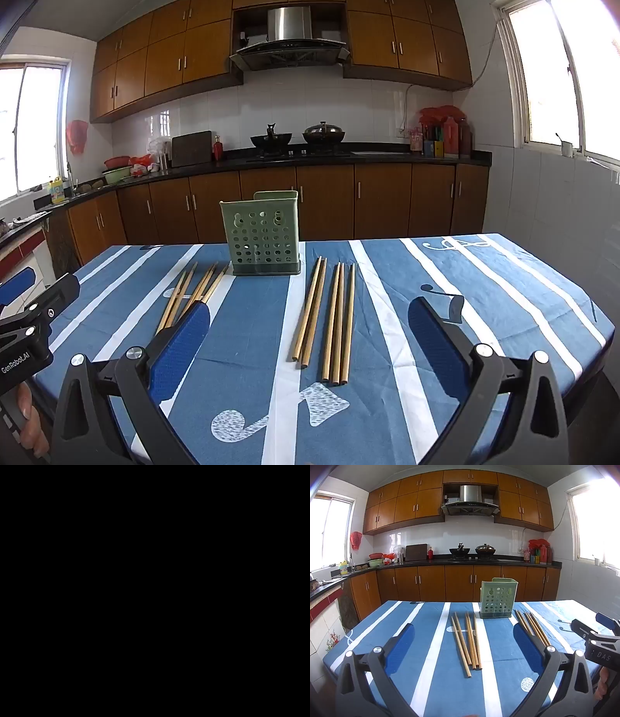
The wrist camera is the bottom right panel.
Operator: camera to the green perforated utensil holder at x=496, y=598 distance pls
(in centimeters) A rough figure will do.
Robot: 42 cm.
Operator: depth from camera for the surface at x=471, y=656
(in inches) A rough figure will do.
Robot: 10 in.
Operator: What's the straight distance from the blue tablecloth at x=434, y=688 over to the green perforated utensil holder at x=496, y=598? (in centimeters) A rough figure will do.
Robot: 34 cm.
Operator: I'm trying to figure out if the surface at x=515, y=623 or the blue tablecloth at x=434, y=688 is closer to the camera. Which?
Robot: The blue tablecloth at x=434, y=688.
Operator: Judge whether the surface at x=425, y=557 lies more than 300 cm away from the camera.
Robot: No.
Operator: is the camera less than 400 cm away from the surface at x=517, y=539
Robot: Yes.
